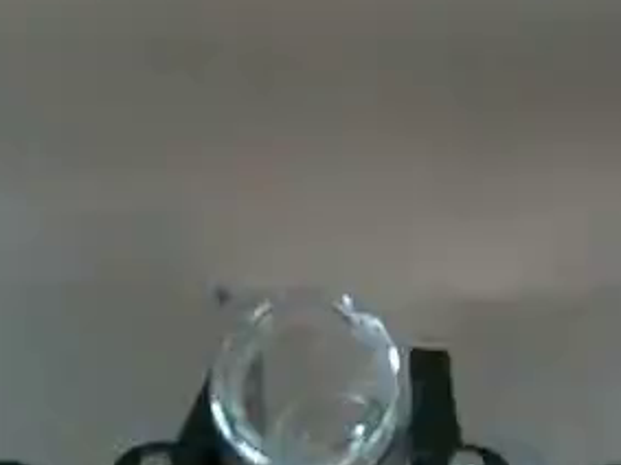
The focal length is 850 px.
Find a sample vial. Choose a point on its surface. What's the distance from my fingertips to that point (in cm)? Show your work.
Where the fingertips would meet: pixel (336, 393), depth ≈ 15.6 cm
Sample vial: pixel (308, 391), depth ≈ 12.7 cm
Forward = object depth − fingertip depth = 12.7 − 15.6 = -2.9 cm
Right of the fingertips ≈ -0.3 cm
Down from the fingertips ≈ -1.0 cm
Distance = √(forward² + right² + down²) = √((-2.9)² + (-0.3)² + (-1.0)²) = 3.1 cm
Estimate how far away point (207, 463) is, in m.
0.115
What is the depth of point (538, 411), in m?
0.201
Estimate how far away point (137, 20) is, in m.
0.240
